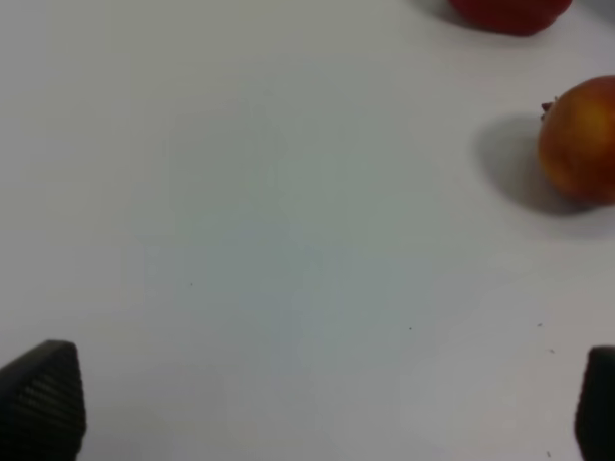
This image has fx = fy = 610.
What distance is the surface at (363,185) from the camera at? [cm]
41.8 centimeters.
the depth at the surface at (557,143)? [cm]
38.5 centimeters.
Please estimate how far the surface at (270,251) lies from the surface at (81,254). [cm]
11.9 centimeters.
